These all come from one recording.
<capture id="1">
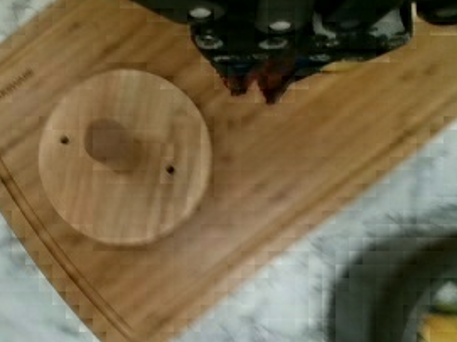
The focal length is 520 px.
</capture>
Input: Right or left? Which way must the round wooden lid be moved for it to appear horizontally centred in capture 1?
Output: right
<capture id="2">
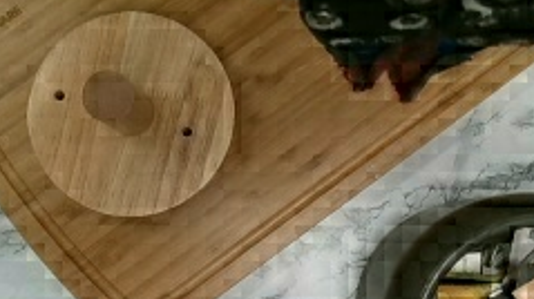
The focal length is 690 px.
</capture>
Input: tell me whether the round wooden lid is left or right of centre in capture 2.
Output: left
